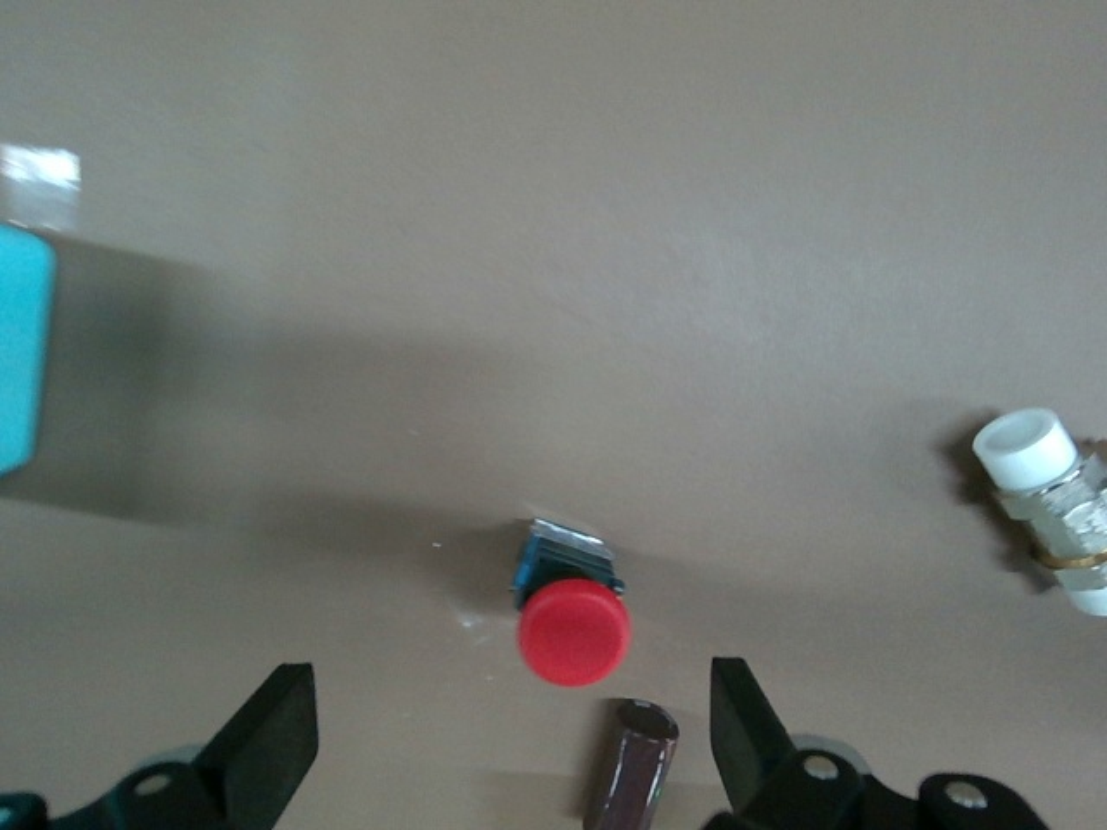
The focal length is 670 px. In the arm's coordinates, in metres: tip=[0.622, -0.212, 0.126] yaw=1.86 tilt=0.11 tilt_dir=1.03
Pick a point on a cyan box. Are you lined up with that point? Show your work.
Cyan box: at (16, 346)
Where the gripper would land: (513, 515)
Offset right in the picture ≈ -0.180 m
Offset up in the picture ≈ 0.079 m
Picture right, in the arm's axes = (cos(yaw), sin(yaw)) = (cos(1.86), sin(1.86)) = (-0.285, 0.958)
Picture up, in the arm's axes = (-sin(yaw), cos(yaw)) = (-0.958, -0.285)
Move = offset right × picture right + offset up × picture up = -0.180 × (-0.285, 0.958) + 0.079 × (-0.958, -0.285) = (-0.024, -0.195) m
New position = tip + move = (0.622, -0.212) + (-0.024, -0.195) = (0.598, -0.407) m
Distance to move = √((-0.024)² + (-0.195)²) = 0.196 m
Lined up (within 0.02 m)? 0.196 ≥ 0.02, so no
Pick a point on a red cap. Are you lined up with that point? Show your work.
Red cap: at (571, 633)
Where the gripper would land: (513, 515)
Offset right in the picture ≈ 0.018 m
Offset up in the picture ≈ -0.018 m
Picture right, in the arm's axes = (cos(yaw), sin(yaw)) = (cos(1.86), sin(1.86)) = (-0.285, 0.958)
Picture up, in the arm's axes = (-sin(yaw), cos(yaw)) = (-0.958, -0.285)
Move = offset right × picture right + offset up × picture up = 0.018 × (-0.285, 0.958) + (-0.018) × (-0.958, -0.285) = (0.012, 0.022) m
New position = tip + move = (0.622, -0.212) + (0.012, 0.022) = (0.634, -0.190) m
Distance to move = √(0.012² + 0.022²) = 0.025 m
Lined up (within 0.02 m)? 0.025 ≥ 0.02, so no
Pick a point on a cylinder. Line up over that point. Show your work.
Cylinder: at (630, 787)
Where the gripper would land: (513, 515)
Offset right in the picture ≈ 0.048 m
Offset up in the picture ≈ -0.123 m
Picture right, in the arm's axes = (cos(yaw), sin(yaw)) = (cos(1.86), sin(1.86)) = (-0.285, 0.958)
Picture up, in the arm's axes = (-sin(yaw), cos(yaw)) = (-0.958, -0.285)
Move = offset right × picture right + offset up × picture up = 0.048 × (-0.285, 0.958) + (-0.123) × (-0.958, -0.285) = (0.104, 0.081) m
New position = tip + move = (0.622, -0.212) + (0.104, 0.081) = (0.726, -0.131) m
Distance to move = √(0.104² + 0.081²) = 0.132 m
Already lined up (within 0.02 m)? 0.132 ≥ 0.02, so no
